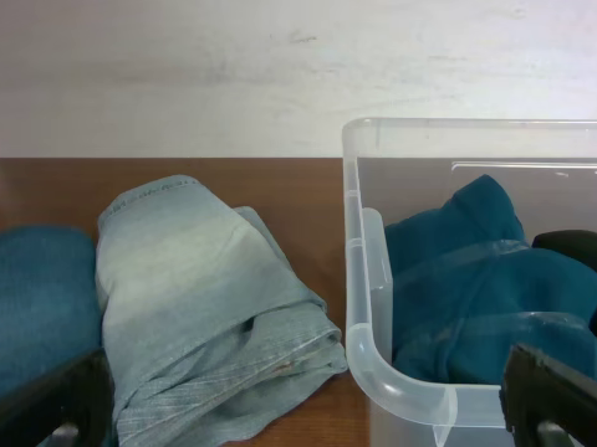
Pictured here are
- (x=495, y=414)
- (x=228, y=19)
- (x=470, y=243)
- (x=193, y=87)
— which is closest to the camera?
(x=495, y=414)

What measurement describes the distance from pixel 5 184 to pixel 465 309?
0.622 m

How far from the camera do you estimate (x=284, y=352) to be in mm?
258

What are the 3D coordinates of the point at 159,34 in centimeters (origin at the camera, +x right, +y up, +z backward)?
(-18.6, 25.5, -54.7)

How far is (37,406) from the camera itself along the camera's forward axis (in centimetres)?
7.2

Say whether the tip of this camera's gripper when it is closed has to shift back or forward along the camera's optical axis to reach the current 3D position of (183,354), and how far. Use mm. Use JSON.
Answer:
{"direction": "forward", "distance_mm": 150}

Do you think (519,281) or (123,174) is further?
(123,174)

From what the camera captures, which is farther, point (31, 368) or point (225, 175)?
point (225, 175)

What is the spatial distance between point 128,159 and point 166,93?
0.125 metres

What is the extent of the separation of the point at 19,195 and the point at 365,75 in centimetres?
49.4

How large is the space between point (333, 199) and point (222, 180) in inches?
6.41

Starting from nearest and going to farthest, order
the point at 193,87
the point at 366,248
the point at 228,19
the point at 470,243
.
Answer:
the point at 366,248
the point at 470,243
the point at 228,19
the point at 193,87

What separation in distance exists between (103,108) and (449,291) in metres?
0.560

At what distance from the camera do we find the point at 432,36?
1.724 ft

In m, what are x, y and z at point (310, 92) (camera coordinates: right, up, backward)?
(0.017, 0.187, -0.574)

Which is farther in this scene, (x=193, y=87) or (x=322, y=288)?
(x=193, y=87)

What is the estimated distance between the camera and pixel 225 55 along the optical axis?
21.86 inches

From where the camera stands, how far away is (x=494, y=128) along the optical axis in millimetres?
337

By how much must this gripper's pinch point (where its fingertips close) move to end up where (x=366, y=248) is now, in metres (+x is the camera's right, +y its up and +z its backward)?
(0.032, 0.021, -0.107)

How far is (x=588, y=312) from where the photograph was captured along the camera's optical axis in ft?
0.778

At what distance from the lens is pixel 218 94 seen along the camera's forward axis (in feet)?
1.917

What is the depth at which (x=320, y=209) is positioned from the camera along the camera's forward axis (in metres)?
0.494

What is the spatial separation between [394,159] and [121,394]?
27.0 cm

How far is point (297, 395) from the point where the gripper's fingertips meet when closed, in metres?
0.190

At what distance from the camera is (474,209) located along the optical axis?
313 millimetres

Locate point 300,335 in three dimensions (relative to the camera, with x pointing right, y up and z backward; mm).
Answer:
(1, -73, -262)

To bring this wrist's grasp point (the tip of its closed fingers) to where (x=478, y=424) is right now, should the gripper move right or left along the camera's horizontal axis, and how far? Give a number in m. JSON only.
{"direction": "right", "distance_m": 0.060}
